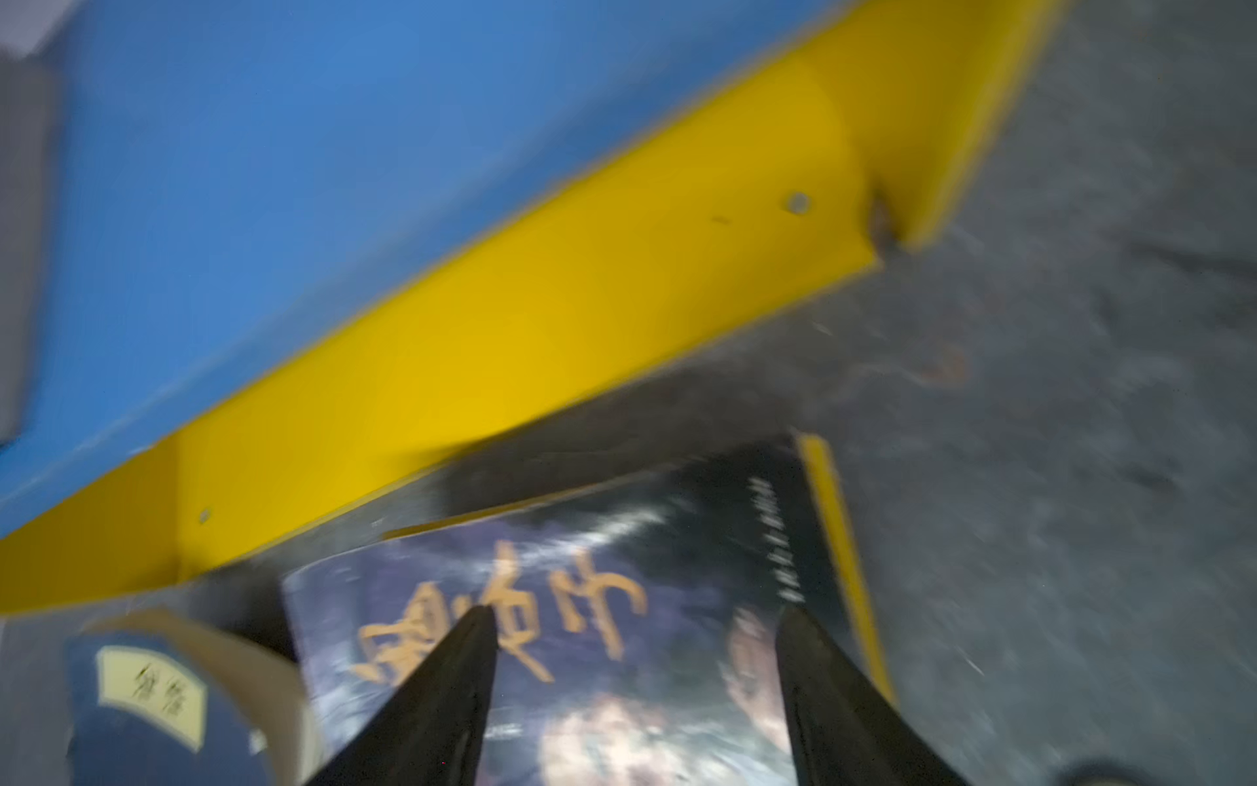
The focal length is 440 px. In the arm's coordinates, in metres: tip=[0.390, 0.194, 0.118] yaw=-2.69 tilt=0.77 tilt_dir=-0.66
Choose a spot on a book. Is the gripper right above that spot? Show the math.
Book: at (639, 577)
Where the gripper would land: (703, 574)
Gap right in the picture ≈ -0.023 m
Gap up in the picture ≈ -0.002 m
Picture right, in the arm's axes = (cos(yaw), sin(yaw)) = (cos(-2.69), sin(-2.69)) = (-0.900, -0.436)
Picture up, in the arm's axes = (-sin(yaw), cos(yaw)) = (0.436, -0.900)
Move = gap right * picture right + gap up * picture up = -0.023 * (-0.900, -0.436) + (-0.002) * (0.436, -0.900) = (0.020, 0.012) m
Goal = tip + move = (0.390, 0.194) + (0.020, 0.012) = (0.410, 0.206) m
Length of the move = sqrt(0.020^2 + 0.012^2) = 0.023 m
Lined up (within 0.02 m)? 0.023 >= 0.02, so no
